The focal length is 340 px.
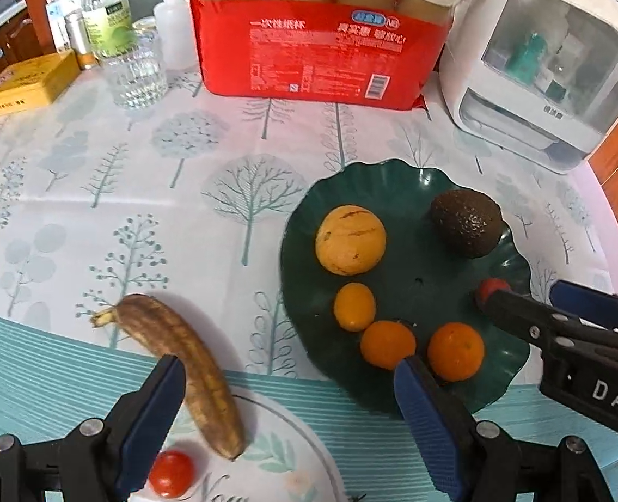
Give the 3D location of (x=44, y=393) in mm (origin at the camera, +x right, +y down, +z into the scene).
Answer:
(-218, 115, 194)

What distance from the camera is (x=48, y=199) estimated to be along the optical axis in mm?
284

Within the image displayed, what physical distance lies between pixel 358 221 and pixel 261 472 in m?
0.197

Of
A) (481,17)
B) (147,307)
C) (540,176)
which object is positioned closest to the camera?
(147,307)

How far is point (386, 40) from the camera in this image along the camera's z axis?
307 mm

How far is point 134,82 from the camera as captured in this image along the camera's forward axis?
0.353 meters

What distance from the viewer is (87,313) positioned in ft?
0.771

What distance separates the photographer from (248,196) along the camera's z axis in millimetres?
312

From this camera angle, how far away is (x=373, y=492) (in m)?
0.199

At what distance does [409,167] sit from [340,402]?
0.761ft

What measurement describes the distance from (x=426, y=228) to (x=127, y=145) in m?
0.336

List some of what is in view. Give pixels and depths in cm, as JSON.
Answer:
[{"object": "striped yellow fruit", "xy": [349, 240], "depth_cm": 24.1}, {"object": "dark green wavy plate", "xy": [419, 253], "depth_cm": 29.6}, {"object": "small orange fruit", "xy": [355, 306], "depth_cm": 23.9}, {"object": "white round plate", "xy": [288, 460], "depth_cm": 20.6}, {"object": "avocado", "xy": [466, 224], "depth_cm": 27.0}, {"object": "yellow tin", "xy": [30, 82], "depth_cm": 32.6}]

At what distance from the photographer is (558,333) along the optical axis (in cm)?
9.9

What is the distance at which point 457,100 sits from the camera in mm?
377

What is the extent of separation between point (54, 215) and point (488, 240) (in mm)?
425

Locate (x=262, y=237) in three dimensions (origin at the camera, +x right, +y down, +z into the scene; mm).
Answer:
(-41, -12, 292)

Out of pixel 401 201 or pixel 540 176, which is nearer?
pixel 401 201

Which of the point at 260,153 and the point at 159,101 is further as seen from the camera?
the point at 159,101
